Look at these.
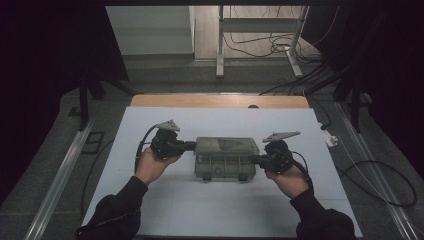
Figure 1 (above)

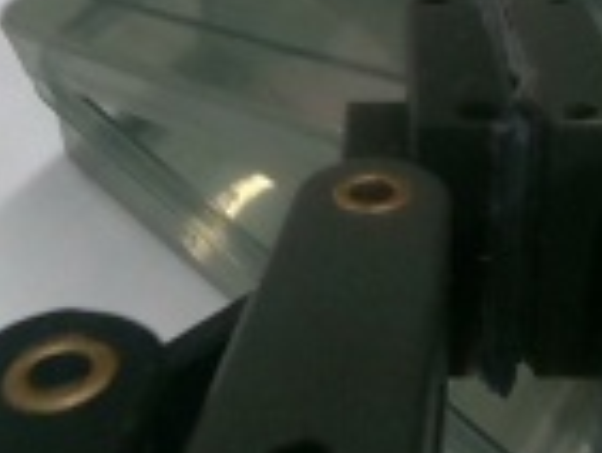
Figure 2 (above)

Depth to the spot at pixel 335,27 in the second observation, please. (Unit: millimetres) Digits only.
237
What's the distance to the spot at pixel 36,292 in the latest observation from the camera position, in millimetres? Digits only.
208
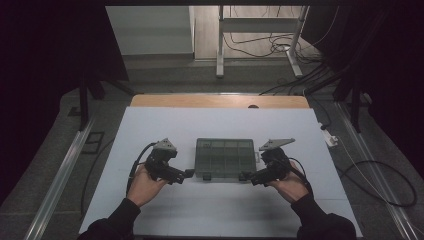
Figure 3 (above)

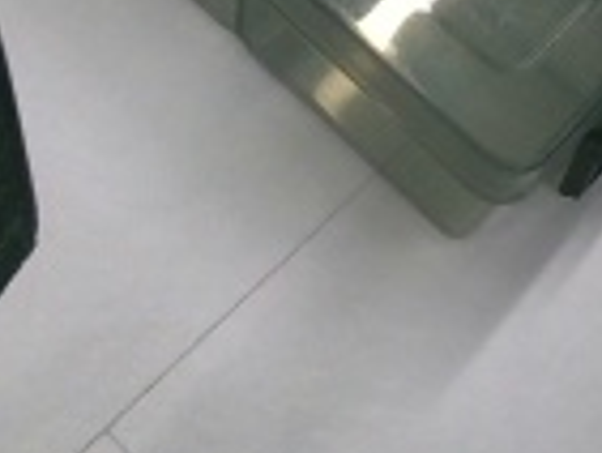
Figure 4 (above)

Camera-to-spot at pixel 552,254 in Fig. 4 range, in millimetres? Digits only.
189
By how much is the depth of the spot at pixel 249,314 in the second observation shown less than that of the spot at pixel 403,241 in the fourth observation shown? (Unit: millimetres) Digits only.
119
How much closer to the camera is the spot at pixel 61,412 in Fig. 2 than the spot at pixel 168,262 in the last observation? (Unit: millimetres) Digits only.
119
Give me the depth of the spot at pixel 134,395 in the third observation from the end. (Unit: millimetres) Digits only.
65
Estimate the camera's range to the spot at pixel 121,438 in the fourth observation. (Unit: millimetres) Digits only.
172
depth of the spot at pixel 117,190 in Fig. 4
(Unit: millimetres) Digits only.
187
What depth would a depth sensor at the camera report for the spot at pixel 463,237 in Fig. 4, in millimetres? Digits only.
187
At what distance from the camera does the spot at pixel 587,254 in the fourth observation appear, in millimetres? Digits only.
189
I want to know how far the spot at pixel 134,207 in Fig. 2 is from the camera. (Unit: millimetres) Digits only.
213
